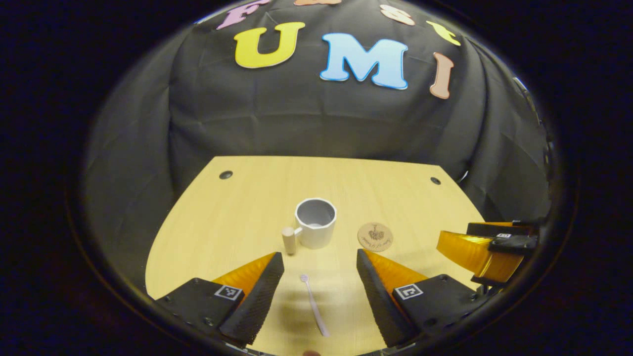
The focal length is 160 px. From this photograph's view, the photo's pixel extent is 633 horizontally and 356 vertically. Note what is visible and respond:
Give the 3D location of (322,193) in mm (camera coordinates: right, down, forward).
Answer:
(17, 46, 503)

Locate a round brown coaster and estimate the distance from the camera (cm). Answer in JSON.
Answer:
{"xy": [375, 237], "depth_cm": 36.5}

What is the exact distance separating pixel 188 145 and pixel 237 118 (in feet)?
1.283

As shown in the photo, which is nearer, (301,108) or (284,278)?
(284,278)

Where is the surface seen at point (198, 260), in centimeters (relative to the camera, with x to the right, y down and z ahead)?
(-29.5, 22.3, 25.8)

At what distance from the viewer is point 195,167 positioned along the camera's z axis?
0.766m

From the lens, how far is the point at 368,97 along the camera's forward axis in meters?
0.540

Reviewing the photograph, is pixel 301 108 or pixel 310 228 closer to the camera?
pixel 310 228

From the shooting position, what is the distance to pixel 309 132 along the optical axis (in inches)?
26.28

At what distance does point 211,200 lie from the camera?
0.439 meters

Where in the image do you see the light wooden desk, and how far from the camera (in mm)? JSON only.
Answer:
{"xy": [247, 208], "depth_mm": 427}

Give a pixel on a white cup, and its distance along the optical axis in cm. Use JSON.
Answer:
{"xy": [316, 222], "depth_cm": 37.9}

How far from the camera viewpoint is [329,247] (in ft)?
1.129

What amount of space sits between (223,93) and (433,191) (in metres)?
1.039

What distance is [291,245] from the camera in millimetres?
286

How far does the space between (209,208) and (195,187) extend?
6.73 inches

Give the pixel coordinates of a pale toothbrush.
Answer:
(314,305)

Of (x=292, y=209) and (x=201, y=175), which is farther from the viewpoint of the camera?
(x=201, y=175)

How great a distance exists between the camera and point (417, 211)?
0.436 metres

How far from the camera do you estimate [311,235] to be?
0.290m

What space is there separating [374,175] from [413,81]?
0.533 metres
